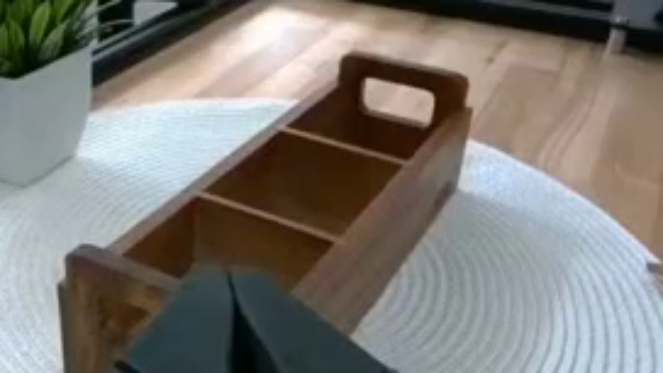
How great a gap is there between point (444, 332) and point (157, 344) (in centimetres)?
28.0

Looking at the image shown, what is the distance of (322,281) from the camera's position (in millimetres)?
289

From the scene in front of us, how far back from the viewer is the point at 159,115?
19.81 inches

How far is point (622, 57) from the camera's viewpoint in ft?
2.194

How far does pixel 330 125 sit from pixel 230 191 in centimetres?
10.3

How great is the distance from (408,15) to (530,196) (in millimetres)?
325

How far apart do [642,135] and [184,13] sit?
35.1 cm

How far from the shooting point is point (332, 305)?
0.304 meters

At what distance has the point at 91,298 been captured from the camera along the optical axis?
266 millimetres

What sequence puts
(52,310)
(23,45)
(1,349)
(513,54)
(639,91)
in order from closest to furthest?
(1,349) → (52,310) → (23,45) → (639,91) → (513,54)

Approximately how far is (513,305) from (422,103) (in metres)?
0.158

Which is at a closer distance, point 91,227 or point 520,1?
point 91,227

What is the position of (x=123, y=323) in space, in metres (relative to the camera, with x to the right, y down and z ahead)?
(-0.073, 0.048, 0.268)

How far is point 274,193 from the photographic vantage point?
39.5 centimetres

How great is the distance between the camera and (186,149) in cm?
46.7

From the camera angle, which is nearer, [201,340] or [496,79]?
[201,340]

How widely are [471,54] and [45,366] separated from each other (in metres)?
0.453

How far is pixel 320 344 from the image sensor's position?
0.083 metres

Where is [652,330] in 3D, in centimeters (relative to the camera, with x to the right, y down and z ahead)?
(13.0, 6.0, 36.3)

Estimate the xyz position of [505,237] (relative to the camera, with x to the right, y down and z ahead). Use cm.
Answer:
(8.3, 2.5, 41.6)

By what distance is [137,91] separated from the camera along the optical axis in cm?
54.0

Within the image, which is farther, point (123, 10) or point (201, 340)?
point (123, 10)

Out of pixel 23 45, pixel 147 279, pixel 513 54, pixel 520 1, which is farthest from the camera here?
pixel 520 1
